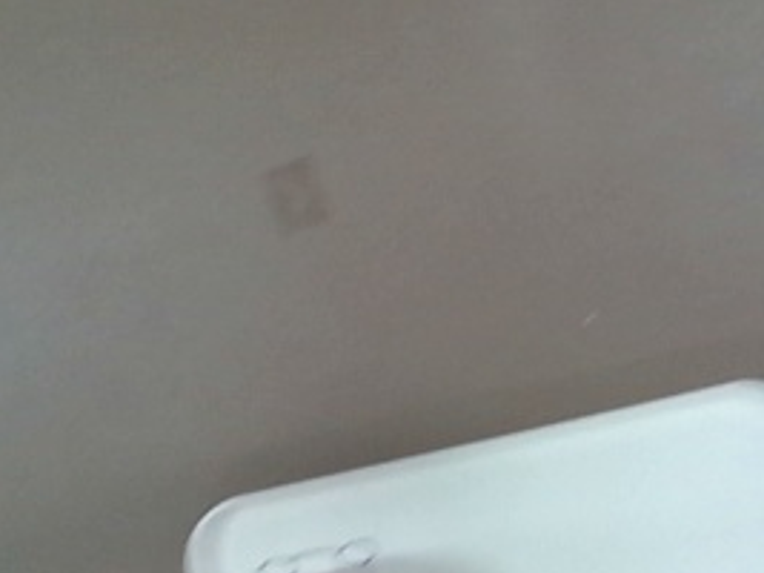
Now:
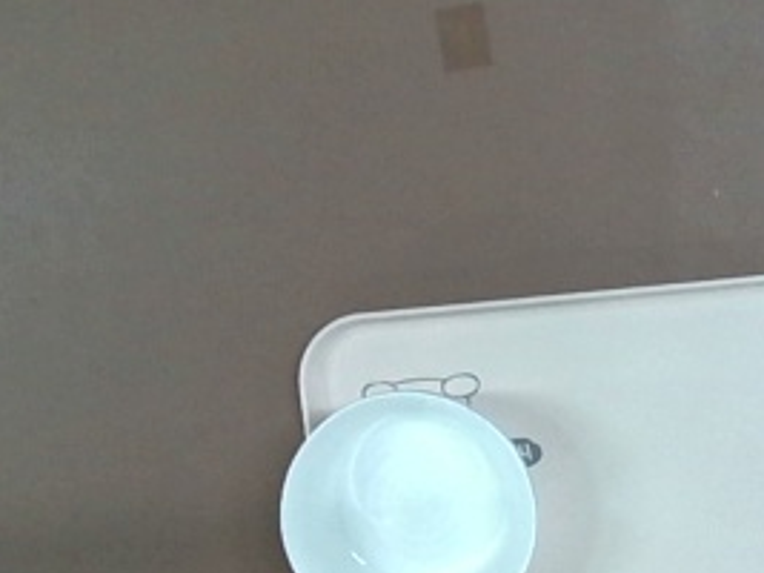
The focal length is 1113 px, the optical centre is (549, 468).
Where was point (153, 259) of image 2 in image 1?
[31, 464]
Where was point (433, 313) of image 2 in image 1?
[315, 483]
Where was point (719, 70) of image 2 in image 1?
[575, 185]
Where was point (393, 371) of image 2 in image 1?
[285, 546]
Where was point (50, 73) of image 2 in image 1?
out of view
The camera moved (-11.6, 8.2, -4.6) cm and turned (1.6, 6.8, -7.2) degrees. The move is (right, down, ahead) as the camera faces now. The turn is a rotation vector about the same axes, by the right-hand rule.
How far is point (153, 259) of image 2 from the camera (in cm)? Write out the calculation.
In image 1: (31, 464)
Lens distortion: small
With the camera's turn undone = (31, 464) rotated by (-1.6, -6.8, 7.2) degrees = (-136, 418)
Parallax in x = -136 - 153 = -289 px
Pixels from centre = -136 - 549 = -685 px
Depth = (focal length × move right - pixels from centre × move ahead) / parallax = (1113 × (-11.6) - (-685) × (-4.6)) / (-289) = (-12910.8 - 3151) / (-289) = -16061.8 / (-289) = 55.6 cm
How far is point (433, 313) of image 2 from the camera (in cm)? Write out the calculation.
In image 1: (315, 483)
Lens distortion: small
With the camera's turn undone = (315, 483) rotated by (-1.6, -6.8, 7.2) degrees = (171, 476)
Parallax in x = 171 - 433 = -262 px
Pixels from centre = 171 - 549 = -378 px
Depth = (focal length × move right - pixels from centre × move ahead) / parallax = (1113 × (-11.6) - (-378) × (-4.6)) / (-262) = (-12910.8 - 1738.8) / (-262) = -14649.6 / (-262) = 55.9 cm
